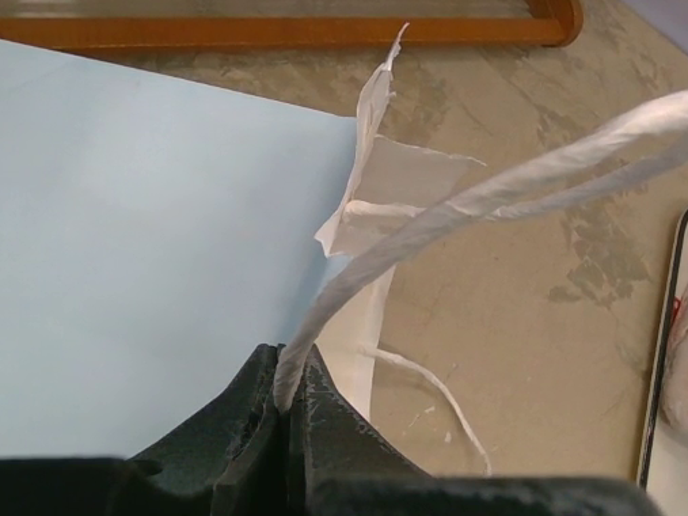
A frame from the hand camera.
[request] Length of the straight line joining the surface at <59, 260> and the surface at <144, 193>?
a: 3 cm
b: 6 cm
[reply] b
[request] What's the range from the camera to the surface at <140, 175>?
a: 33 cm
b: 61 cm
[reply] a
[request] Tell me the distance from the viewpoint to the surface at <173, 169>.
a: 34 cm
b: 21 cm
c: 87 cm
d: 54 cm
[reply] a
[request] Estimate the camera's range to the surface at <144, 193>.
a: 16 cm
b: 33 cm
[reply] b
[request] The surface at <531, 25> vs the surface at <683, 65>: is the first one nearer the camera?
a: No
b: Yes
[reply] b
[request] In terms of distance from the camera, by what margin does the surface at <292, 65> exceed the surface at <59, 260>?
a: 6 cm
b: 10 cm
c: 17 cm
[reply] b
